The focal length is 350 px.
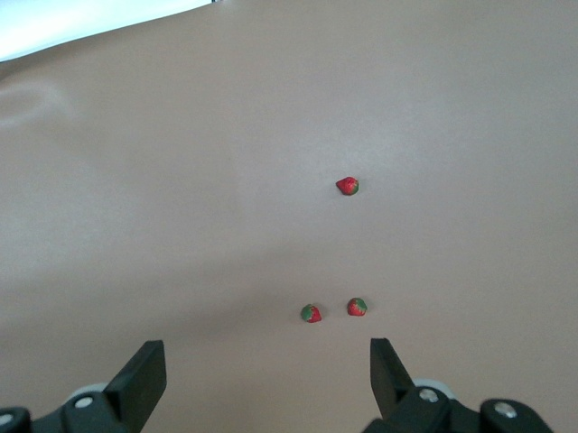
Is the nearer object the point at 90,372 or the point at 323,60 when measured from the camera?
the point at 323,60

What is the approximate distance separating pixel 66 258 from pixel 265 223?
394mm

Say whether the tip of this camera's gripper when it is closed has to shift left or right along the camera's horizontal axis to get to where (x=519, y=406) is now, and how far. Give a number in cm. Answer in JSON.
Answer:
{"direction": "right", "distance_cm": 7.3}

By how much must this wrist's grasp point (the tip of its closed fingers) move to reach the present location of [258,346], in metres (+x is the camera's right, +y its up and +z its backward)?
(-0.051, -0.187, -0.503)

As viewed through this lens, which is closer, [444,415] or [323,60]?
[444,415]

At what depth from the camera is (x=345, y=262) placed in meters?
0.65

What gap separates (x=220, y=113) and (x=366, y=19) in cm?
30.8

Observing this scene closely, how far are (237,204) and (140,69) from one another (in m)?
0.30

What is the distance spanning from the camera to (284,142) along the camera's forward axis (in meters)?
0.64

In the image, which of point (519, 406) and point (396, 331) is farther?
point (396, 331)

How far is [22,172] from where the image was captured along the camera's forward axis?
664mm

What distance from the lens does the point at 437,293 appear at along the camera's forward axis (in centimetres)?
64.4

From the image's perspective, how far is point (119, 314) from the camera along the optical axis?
674mm

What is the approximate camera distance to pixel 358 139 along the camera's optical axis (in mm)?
631

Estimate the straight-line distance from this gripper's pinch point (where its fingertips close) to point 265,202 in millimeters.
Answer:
492

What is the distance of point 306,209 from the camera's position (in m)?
0.64

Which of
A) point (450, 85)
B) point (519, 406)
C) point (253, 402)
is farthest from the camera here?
point (253, 402)

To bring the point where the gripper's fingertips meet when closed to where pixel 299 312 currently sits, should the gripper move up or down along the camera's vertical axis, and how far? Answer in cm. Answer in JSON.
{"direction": "down", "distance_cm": 11.9}

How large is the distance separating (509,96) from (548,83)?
0.07m

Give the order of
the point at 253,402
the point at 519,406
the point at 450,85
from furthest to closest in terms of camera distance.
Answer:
the point at 253,402 → the point at 450,85 → the point at 519,406

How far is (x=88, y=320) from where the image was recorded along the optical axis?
0.68 metres

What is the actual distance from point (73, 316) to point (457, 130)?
0.81 meters

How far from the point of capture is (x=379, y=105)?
0.62m

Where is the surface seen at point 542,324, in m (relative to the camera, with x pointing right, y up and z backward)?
(0.464, -0.197, -0.640)

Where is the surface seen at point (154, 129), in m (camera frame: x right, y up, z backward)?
(-0.253, 0.164, -0.646)

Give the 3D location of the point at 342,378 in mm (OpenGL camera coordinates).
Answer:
(98, -307, -664)

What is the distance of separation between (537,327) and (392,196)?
0.36 m
